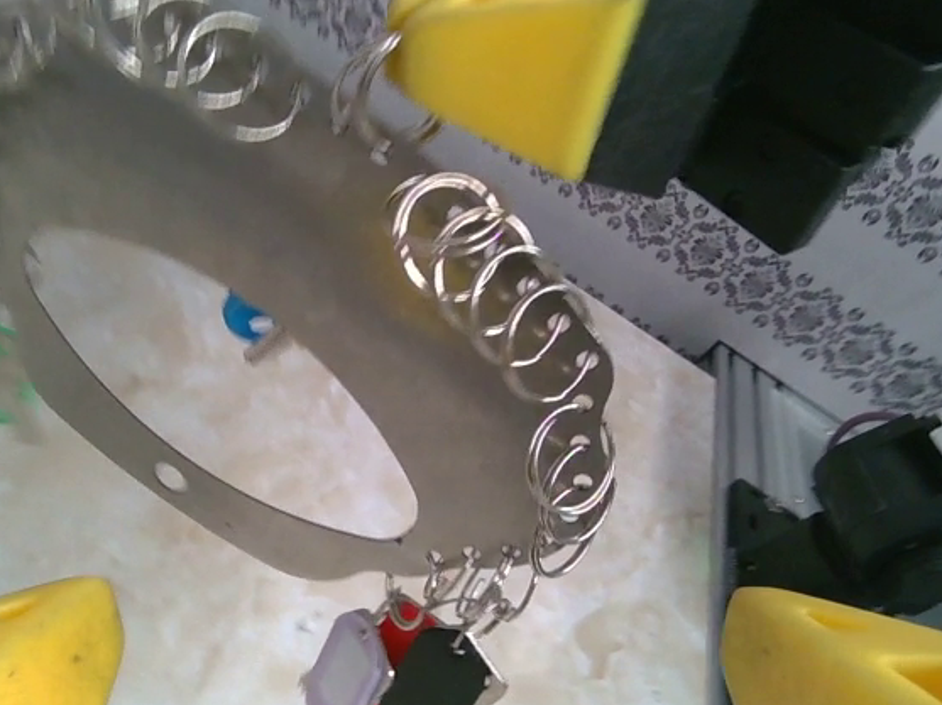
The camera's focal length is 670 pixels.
Please estimate how far the black-tagged key near (440, 680) lies ahead of the gripper tips along its pointing axis.
A. 4.5 centimeters
B. 2.8 centimeters
Answer: A. 4.5 centimeters
In the wrist camera, up or down from the end effector centerline, how far is the black-tagged key near (440, 680)?
A. 6.8 centimeters up
B. 6.8 centimeters down
Answer: B. 6.8 centimeters down
Which way is the black-tagged key near (440, 680) from the fingertips, left or right, and how far? Give it in cm.
Answer: 0.5 centimeters right
